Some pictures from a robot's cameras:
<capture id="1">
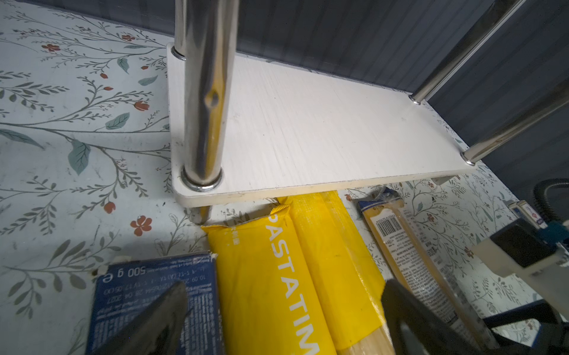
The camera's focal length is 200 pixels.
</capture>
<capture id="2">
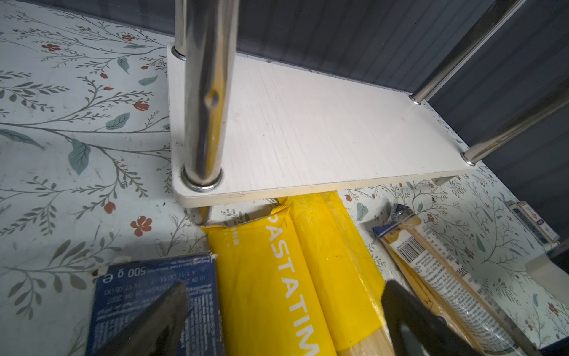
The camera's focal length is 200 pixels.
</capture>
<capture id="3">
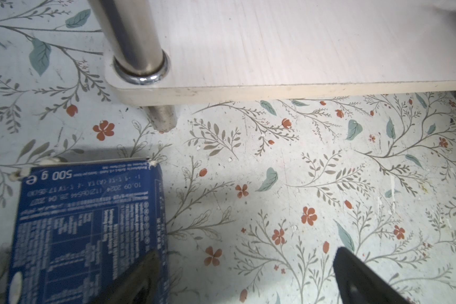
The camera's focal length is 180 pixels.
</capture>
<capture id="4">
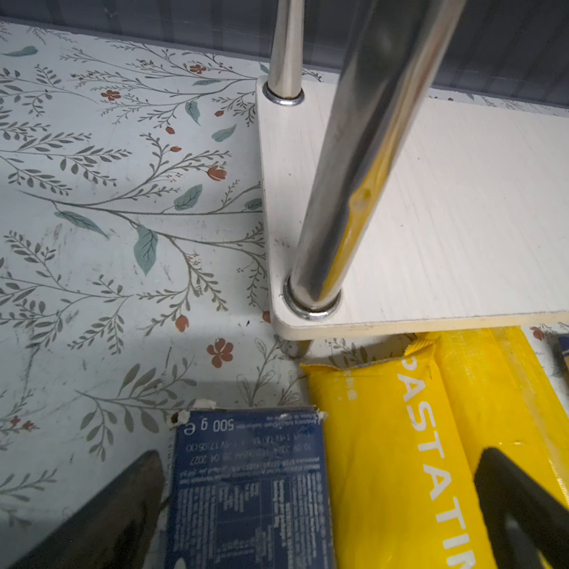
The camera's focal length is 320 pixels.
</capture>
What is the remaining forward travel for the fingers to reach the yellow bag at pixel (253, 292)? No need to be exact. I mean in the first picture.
About 4 centimetres.
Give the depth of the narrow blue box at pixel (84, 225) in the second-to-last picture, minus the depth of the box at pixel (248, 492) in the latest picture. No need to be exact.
-4 centimetres.
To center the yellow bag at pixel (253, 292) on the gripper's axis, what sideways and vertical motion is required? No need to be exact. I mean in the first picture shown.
Left: 2 centimetres / down: 6 centimetres.
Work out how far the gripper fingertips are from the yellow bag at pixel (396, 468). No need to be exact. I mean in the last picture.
About 9 centimetres.
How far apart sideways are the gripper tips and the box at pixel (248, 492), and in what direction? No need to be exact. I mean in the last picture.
Left: 3 centimetres.
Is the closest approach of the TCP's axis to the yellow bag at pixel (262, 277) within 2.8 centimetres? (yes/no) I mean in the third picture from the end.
No.
